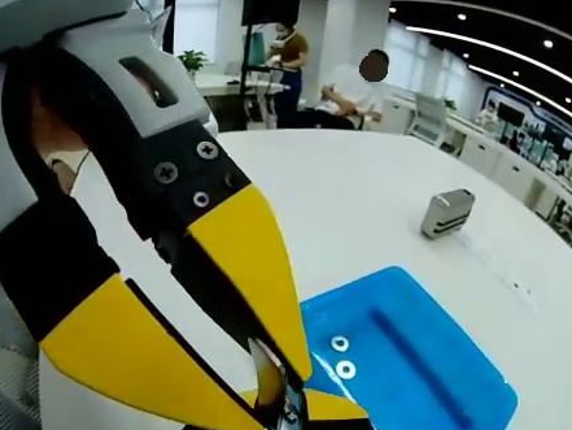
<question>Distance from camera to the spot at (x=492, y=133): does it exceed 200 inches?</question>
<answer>nope</answer>
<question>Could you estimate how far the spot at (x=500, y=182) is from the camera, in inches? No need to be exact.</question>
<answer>70 inches</answer>
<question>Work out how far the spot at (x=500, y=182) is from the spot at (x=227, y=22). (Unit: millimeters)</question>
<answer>3827 millimeters</answer>
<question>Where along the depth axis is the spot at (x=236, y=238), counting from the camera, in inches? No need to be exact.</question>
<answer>2 inches</answer>
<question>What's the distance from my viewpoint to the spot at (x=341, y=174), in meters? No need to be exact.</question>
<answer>0.53 meters</answer>
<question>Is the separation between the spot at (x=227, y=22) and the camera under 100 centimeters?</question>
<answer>nope</answer>
